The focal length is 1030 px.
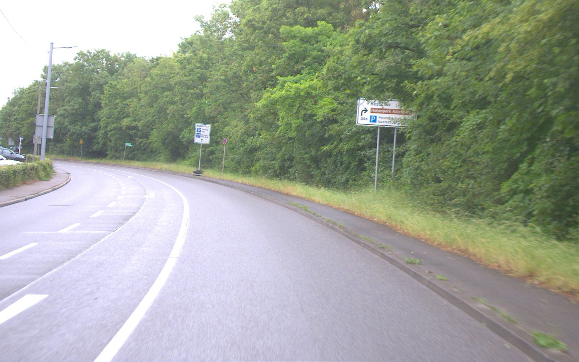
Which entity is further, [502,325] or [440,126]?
[440,126]

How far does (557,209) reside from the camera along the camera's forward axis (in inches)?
708

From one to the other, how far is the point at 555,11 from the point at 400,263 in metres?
4.68

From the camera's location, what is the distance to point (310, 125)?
155ft

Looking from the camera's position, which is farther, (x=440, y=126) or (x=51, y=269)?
(x=440, y=126)

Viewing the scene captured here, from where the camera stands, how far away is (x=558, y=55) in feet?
57.6

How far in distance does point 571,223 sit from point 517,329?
9.79 metres

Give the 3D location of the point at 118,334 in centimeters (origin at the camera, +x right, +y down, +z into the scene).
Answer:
(-151, 139, 922)

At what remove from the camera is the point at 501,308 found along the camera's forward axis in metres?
10.4

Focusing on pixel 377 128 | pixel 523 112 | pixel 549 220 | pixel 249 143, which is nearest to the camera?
pixel 549 220

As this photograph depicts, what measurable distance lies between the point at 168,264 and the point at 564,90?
703 cm

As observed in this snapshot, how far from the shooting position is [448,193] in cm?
2997

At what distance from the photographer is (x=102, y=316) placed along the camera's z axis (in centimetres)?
1034

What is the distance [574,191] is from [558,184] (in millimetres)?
280

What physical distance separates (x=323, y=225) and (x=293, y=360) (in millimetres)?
16916

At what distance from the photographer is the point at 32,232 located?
70.4ft

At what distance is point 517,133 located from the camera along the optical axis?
22982 millimetres

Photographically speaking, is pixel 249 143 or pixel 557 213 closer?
pixel 557 213

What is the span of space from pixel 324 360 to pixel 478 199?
695 inches

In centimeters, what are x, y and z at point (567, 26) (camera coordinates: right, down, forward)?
(397, -212, 1467)

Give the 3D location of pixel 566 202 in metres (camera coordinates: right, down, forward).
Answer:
(4.77, 0.43, 17.68)

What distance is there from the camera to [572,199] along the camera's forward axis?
18091 millimetres

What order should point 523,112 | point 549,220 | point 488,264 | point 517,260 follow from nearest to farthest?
point 517,260
point 488,264
point 549,220
point 523,112
